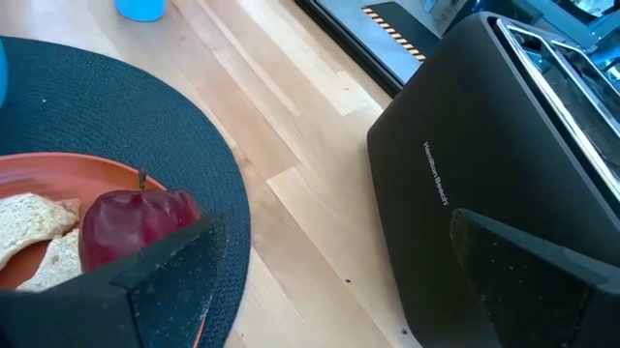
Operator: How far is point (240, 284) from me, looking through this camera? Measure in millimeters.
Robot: The estimated depth of point (240, 284) from the camera is 242 mm.
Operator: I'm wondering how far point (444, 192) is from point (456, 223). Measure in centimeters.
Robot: As the crow flies, point (456, 223) to point (444, 192) is 13.1 cm.
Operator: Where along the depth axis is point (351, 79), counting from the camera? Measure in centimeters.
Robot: In camera coordinates, point (351, 79) has a depth of 43.9 cm.
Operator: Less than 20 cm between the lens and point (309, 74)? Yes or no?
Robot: no
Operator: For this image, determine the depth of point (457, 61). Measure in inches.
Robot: Measured from the camera, point (457, 61) is 9.4 in away.
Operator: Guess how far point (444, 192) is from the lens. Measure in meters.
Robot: The camera is separated from point (444, 192) by 0.230 m.
